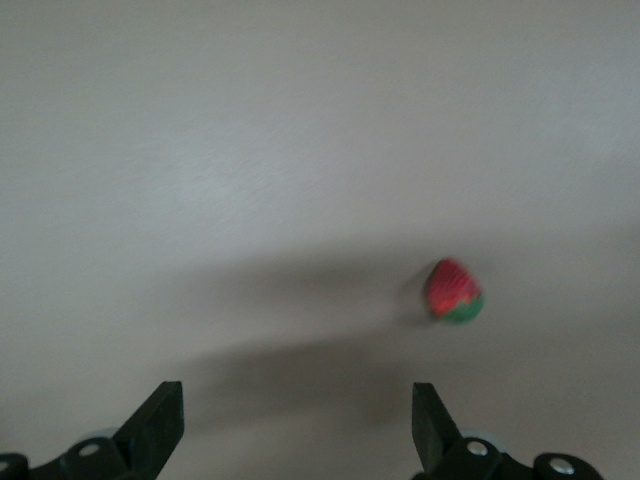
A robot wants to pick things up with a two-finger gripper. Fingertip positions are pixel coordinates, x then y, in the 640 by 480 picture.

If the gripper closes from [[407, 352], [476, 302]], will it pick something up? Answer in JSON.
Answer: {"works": false, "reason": "finger_hits_object"}

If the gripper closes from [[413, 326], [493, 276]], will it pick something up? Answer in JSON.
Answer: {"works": true}

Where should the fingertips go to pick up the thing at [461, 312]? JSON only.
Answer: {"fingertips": [[413, 311], [483, 271]]}

